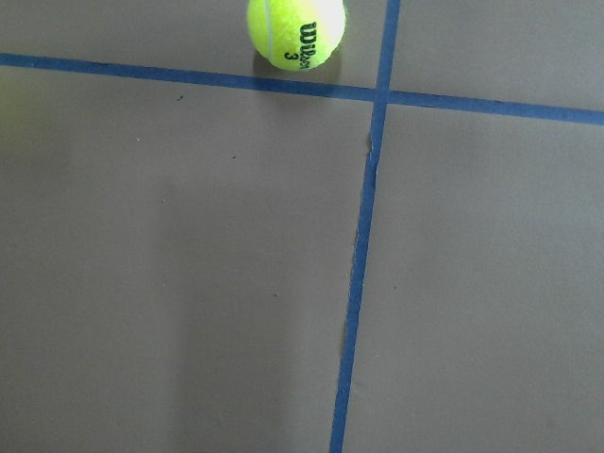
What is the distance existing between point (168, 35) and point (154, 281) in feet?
0.660

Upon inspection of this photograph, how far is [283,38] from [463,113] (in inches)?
5.90

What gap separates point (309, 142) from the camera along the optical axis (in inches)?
13.64

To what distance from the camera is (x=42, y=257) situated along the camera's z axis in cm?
36.7

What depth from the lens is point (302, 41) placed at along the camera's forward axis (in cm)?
28.8

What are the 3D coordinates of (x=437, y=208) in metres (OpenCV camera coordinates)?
(0.105, -0.013, 0.340)

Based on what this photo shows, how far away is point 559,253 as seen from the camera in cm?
33.4

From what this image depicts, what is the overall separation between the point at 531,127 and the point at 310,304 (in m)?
0.218

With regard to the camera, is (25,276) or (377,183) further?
(25,276)

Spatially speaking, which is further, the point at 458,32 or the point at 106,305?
the point at 106,305

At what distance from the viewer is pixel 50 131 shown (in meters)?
0.363

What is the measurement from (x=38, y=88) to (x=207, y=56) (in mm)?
146

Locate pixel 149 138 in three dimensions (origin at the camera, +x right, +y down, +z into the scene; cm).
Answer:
(-12.6, -7.1, 35.7)

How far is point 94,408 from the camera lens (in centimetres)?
36.6

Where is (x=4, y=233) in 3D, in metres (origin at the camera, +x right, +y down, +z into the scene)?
(-0.253, 0.007, 0.369)

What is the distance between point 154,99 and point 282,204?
0.136 m

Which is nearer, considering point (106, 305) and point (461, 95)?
point (461, 95)

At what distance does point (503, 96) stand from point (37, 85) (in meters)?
0.377

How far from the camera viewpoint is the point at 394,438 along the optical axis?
34.7 cm

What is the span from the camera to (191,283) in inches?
14.06

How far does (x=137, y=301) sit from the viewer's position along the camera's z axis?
361 millimetres
